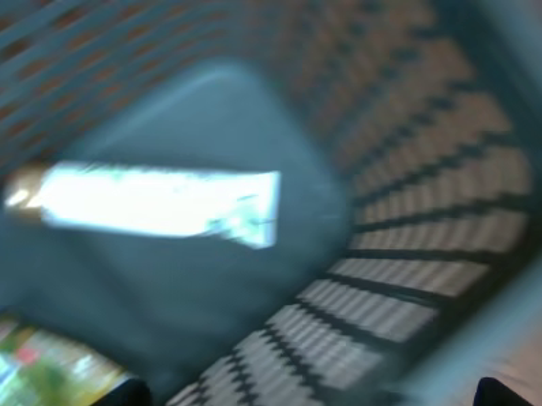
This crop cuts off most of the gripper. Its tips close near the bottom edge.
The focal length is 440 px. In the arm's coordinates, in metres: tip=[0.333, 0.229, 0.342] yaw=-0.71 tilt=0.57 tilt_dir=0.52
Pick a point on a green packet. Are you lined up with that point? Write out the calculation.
Green packet: pixel (32, 373)
Going straight down, the gripper lands at: (230, 310)
Gap right in the picture ≈ -0.150 m
Gap up in the picture ≈ -0.045 m
Picture right, in the arm's axes = (cos(yaw), sin(yaw)) = (cos(-0.71), sin(-0.71)) = (0.758, -0.652)
Picture up, in the arm's axes = (-sin(yaw), cos(yaw)) = (0.652, 0.758)
Move = gap right × picture right + gap up × picture up = -0.150 × (0.758, -0.652) + (-0.045) × (0.652, 0.758) = (-0.143, 0.064) m
Target = tip + move = (0.333, 0.229) + (-0.143, 0.064) = (0.190, 0.293) m
Length of the move = √((-0.143)² + 0.064²) = 0.157 m
Lined up (within 0.02 m)? 0.157 ≥ 0.02, so no
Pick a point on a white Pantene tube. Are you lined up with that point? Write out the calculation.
White Pantene tube: pixel (155, 202)
Going straight down, the gripper lands at: (230, 310)
Gap right in the picture ≈ -0.064 m
Gap up in the picture ≈ 0.090 m
Picture right, in the arm's axes = (cos(yaw), sin(yaw)) = (cos(-0.71), sin(-0.71)) = (0.758, -0.652)
Picture up, in the arm's axes = (-sin(yaw), cos(yaw)) = (0.652, 0.758)
Move = gap right × picture right + gap up × picture up = -0.064 × (0.758, -0.652) + 0.090 × (0.652, 0.758) = (0.010, 0.110) m
Target = tip + move = (0.333, 0.229) + (0.010, 0.110) = (0.343, 0.339) m
Length of the move = √(0.010² + 0.110²) = 0.110 m
Lined up (within 0.02 m)? 0.110 ≥ 0.02, so no
